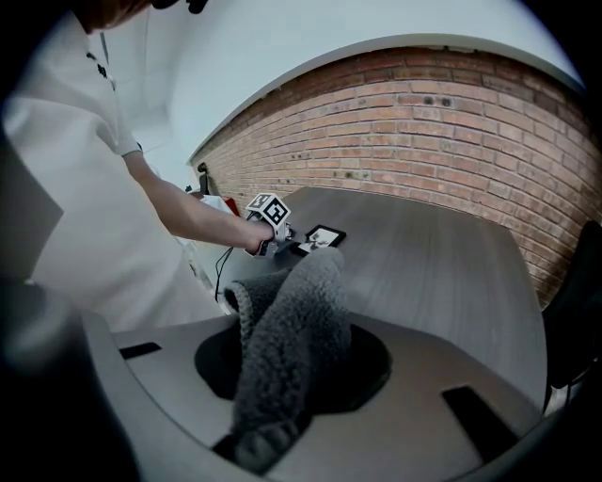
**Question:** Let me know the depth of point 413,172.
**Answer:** 51.1cm.

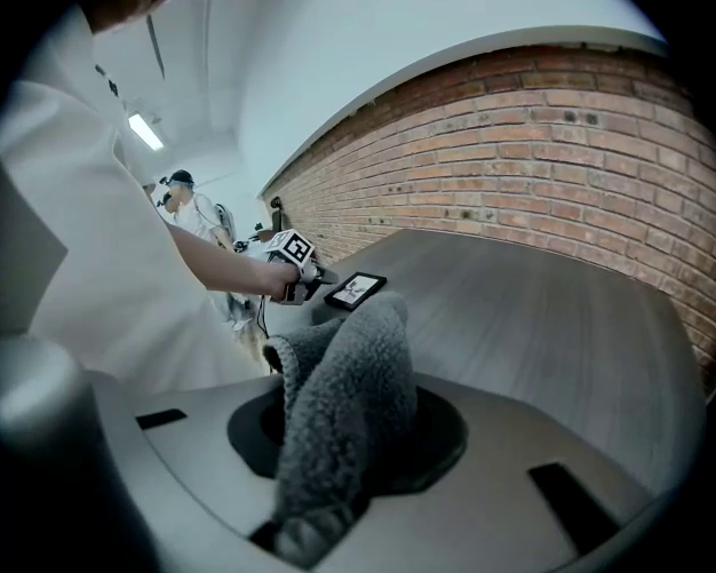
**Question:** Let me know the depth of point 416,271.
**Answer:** 51.4cm.

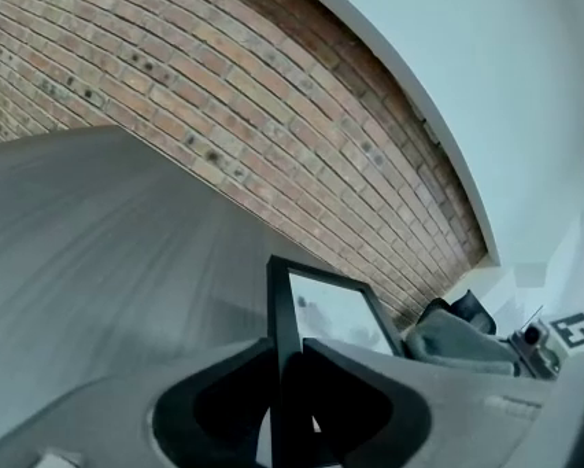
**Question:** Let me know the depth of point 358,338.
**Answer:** 14.6cm.

